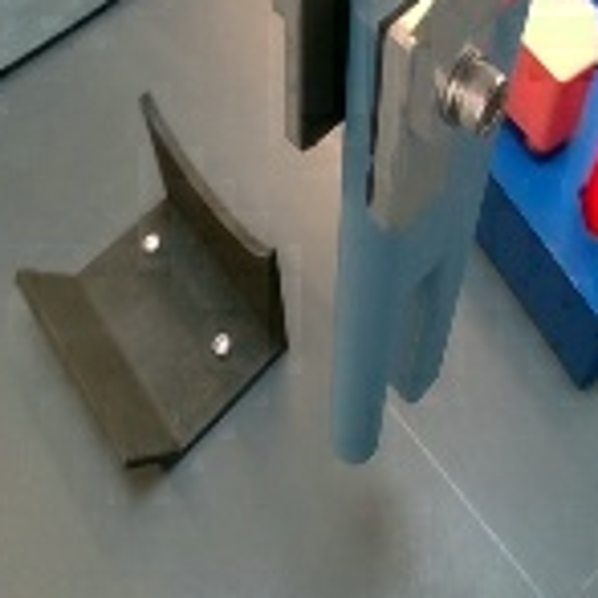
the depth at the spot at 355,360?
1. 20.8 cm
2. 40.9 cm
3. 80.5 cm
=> 1. 20.8 cm
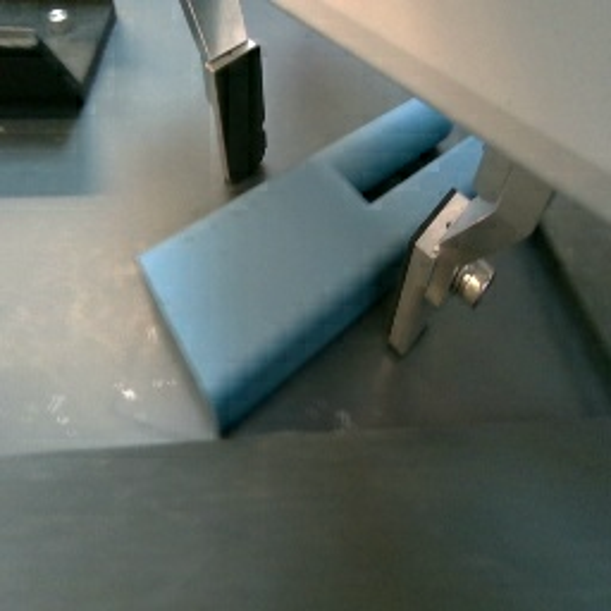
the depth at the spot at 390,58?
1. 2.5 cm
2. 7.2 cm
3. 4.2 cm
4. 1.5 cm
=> 2. 7.2 cm
